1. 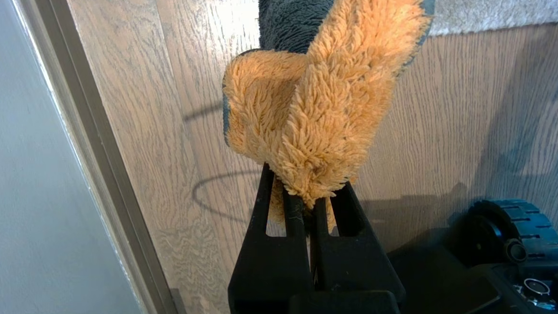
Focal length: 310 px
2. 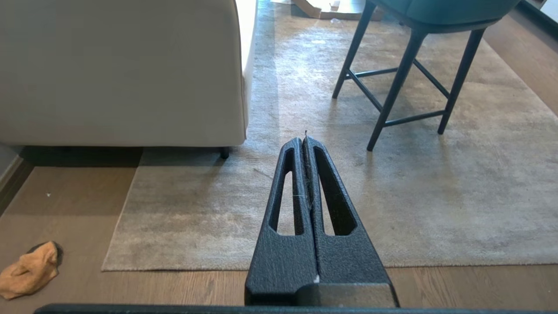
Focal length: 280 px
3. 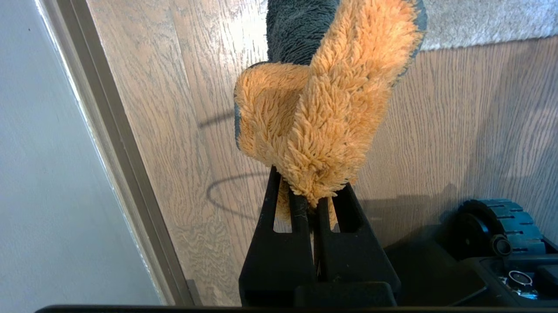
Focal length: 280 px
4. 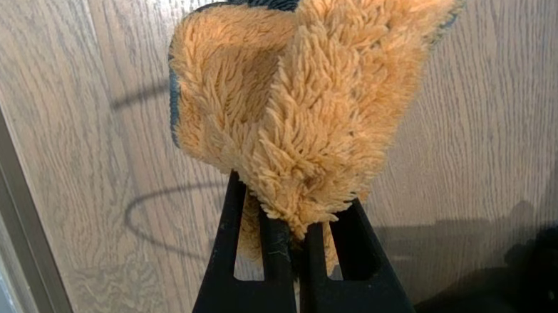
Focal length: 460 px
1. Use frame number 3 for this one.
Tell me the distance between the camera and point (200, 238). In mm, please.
The distance from the camera to point (200, 238) comes out to 570 mm.
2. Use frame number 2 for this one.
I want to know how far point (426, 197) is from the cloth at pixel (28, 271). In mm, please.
The direct distance between point (426, 197) and the cloth at pixel (28, 271) works out to 1328 mm.
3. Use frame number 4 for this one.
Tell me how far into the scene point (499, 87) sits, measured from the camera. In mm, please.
Point (499, 87) has a depth from the camera of 483 mm.
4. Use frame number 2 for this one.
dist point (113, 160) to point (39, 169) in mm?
The distance separating point (113, 160) and point (39, 169) is roughly 274 mm.
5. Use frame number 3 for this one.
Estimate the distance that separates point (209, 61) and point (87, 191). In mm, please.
A straight line from point (209, 61) to point (87, 191) would be 252 mm long.
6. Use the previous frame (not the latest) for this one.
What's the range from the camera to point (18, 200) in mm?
The image puts point (18, 200) at a depth of 294 mm.
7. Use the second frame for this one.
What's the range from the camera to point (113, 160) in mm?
Point (113, 160) appears at a camera distance of 1132 mm.
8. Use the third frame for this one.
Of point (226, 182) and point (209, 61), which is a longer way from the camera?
Between point (226, 182) and point (209, 61), the object deeper in the scene is point (226, 182).
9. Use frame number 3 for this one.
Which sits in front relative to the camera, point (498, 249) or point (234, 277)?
Of point (234, 277) and point (498, 249), the one nearer the lens is point (498, 249).
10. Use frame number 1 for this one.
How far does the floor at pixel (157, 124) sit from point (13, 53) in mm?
Point (13, 53) and the floor at pixel (157, 124) are 185 mm apart.
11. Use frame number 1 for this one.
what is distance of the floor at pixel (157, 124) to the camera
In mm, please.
The depth of the floor at pixel (157, 124) is 471 mm.
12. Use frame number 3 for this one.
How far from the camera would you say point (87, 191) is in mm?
Point (87, 191) is at a depth of 388 mm.
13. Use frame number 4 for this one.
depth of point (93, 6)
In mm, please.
The estimated depth of point (93, 6) from the camera is 424 mm.
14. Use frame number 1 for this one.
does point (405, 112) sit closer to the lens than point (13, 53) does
no
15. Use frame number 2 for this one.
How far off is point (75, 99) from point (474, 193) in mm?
Measured point to point, point (474, 193) and point (75, 99) are 1427 mm apart.
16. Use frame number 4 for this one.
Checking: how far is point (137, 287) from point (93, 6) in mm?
Measured point to point, point (137, 287) and point (93, 6) are 327 mm apart.
